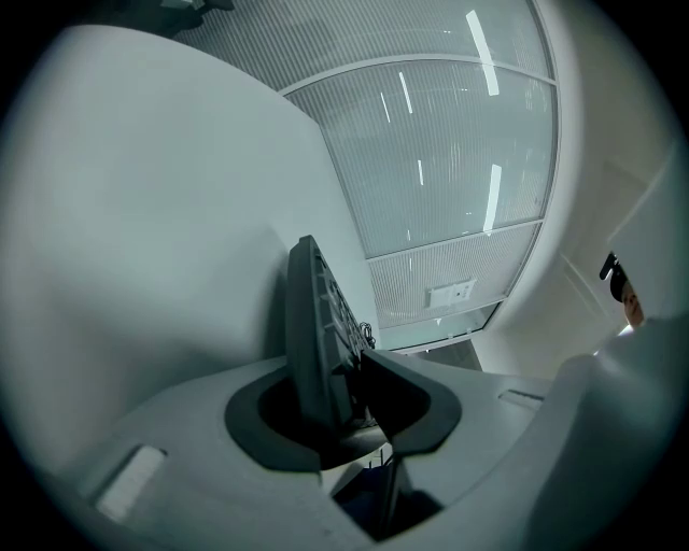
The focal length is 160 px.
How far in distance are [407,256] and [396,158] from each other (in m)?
0.60

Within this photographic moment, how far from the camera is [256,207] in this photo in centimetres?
15.0

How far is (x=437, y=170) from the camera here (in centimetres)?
70.8

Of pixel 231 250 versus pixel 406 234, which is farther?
pixel 406 234

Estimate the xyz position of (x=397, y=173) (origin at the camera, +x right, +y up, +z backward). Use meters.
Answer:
(0.264, 0.514, -0.740)

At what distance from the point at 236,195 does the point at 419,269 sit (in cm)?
117.0

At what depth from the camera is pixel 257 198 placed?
15.3 cm

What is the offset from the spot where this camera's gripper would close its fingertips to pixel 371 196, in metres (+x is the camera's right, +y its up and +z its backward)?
(0.129, 0.470, -0.712)

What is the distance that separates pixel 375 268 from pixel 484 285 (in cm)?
108.2

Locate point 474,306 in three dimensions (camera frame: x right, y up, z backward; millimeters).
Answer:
(1314, -339, -1405)

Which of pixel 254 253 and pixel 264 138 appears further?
pixel 264 138

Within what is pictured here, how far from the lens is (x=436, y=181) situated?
74.3 cm

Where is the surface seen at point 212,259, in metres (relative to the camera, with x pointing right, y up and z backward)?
(-0.090, 0.009, -0.091)

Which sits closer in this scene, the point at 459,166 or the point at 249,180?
the point at 249,180

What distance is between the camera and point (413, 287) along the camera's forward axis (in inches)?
48.78

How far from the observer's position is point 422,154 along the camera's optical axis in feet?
2.20

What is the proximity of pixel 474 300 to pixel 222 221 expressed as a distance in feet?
6.14

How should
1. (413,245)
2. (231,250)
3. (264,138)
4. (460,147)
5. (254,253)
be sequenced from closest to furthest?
1. (231,250)
2. (254,253)
3. (264,138)
4. (460,147)
5. (413,245)

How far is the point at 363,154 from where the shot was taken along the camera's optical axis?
2.281 feet

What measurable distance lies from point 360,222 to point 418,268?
1.770 ft

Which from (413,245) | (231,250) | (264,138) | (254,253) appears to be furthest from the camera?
(413,245)

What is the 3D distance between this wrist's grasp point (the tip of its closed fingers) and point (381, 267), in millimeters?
1037

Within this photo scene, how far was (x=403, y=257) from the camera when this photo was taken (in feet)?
3.44

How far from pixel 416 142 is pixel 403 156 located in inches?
3.95

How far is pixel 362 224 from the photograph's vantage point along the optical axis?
3.037ft

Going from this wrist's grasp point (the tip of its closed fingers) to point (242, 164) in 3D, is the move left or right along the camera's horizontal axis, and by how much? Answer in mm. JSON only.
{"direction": "left", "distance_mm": 113}
